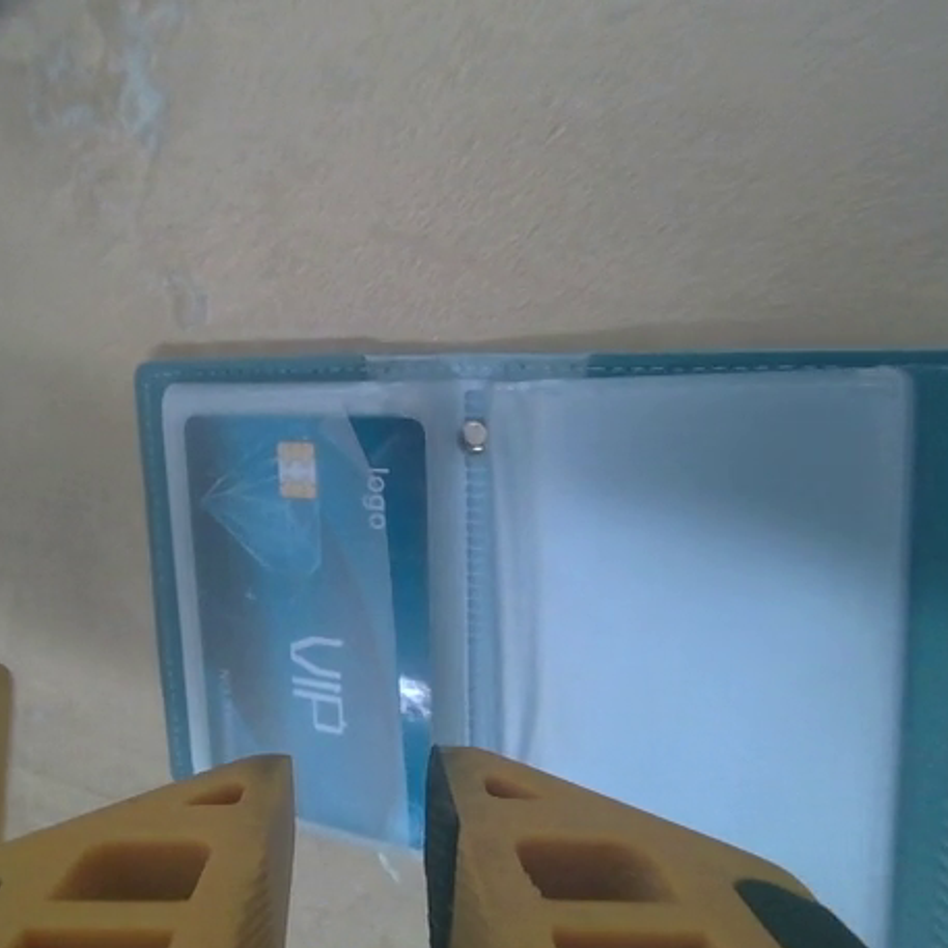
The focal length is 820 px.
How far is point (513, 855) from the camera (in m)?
0.07
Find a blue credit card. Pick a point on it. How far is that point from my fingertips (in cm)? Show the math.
Where the fingertips would meet: pixel (366, 787), depth: about 9.4 cm
Blue credit card: pixel (308, 503), depth: about 16.3 cm
Ahead = object depth - fingertip depth = 16.3 - 9.4 = 6.9 cm
Right of the fingertips: about -1.1 cm
Down from the fingertips: about -3.2 cm
Total distance = sqrt(ahead^2 + right^2 + down^2) = sqrt(6.9^2 + (-1.1)^2 + (-3.2)^2) = 7.7 cm
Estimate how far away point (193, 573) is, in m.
0.18
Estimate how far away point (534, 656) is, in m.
0.15
